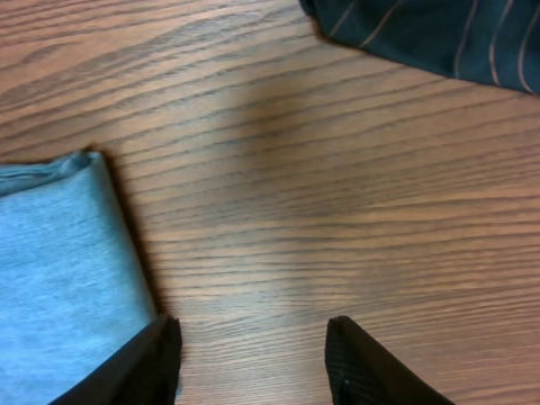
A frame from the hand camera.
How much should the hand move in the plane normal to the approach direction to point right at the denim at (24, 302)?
left 16.2 centimeters, down 10.0 centimeters

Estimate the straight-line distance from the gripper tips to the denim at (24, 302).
23.1 centimeters

